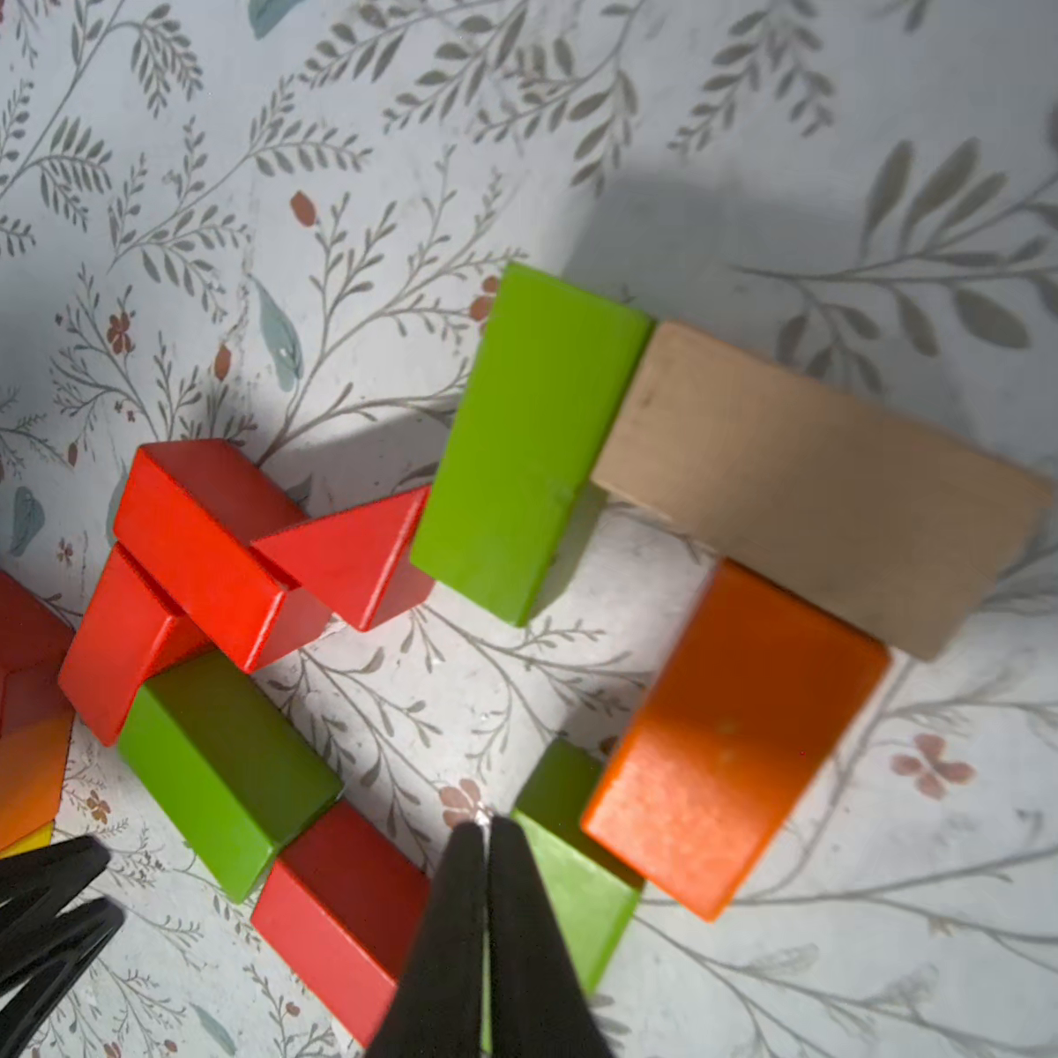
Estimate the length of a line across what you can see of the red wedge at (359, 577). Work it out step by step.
Actual span ≈ 2.5 cm
Endpoints: (339, 512), (373, 624)
Apparent span = √((373 - 339)² + (624 - 512)²) = 117 px
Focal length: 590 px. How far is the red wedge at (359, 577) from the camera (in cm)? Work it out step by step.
Depth = focal length × actual span / apparent span = 590 × 2.5 / 117 = 12.6 cm
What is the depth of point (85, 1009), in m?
0.28
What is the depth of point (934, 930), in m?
0.12
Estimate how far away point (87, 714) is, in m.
0.19
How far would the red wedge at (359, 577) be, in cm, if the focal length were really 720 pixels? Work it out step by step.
Depth = focal length × actual span / apparent span = 720 × 2.5 / 117 = 15.4 cm
